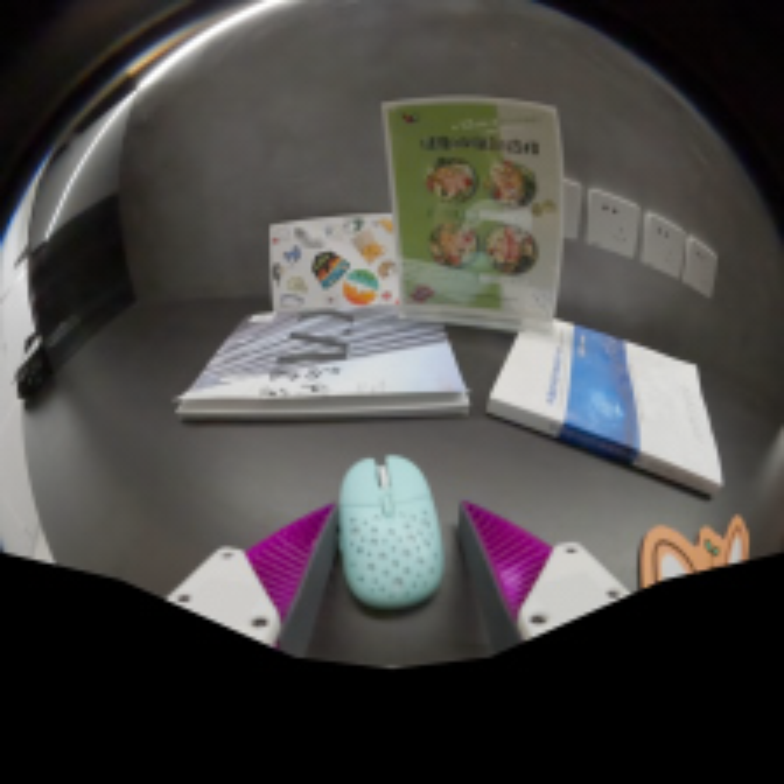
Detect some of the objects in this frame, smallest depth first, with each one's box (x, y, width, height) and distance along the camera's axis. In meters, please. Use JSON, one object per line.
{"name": "mint green computer mouse", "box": [340, 455, 104, 154], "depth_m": 0.130}
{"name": "white and blue book", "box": [486, 322, 235, 172], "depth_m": 0.271}
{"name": "green menu sign", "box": [382, 98, 182, 231], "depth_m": 0.286}
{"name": "white wall socket", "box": [564, 178, 17, 60], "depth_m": 0.295}
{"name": "white wall socket", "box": [588, 189, 52, 70], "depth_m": 0.296}
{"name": "white gray book", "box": [175, 308, 294, 112], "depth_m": 0.329}

